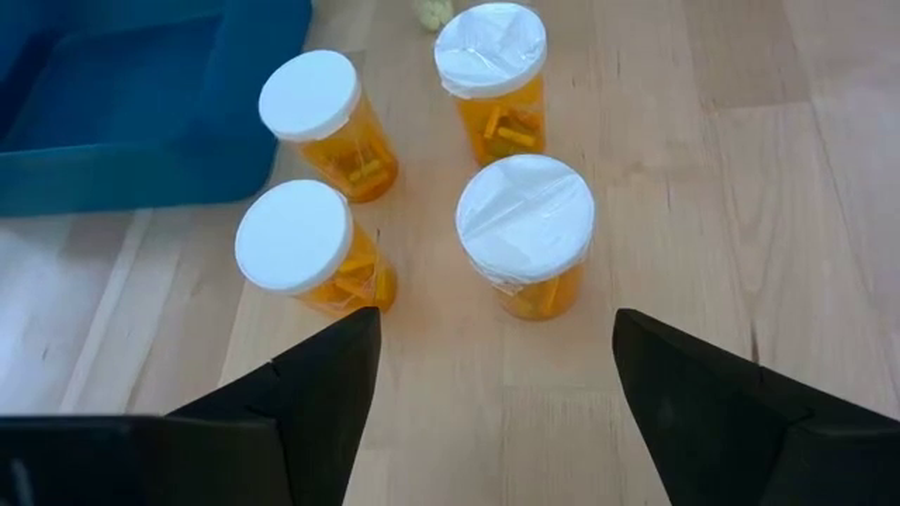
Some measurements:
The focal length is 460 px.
Query: After flipping this image so top swaps with bottom, is the dark blue tray seen at (135, 75) on the left or right?
Result: left
Query: Does the dark blue tray seen at (135, 75) come after or before the image centre in a left-to-right scan?
Result: before
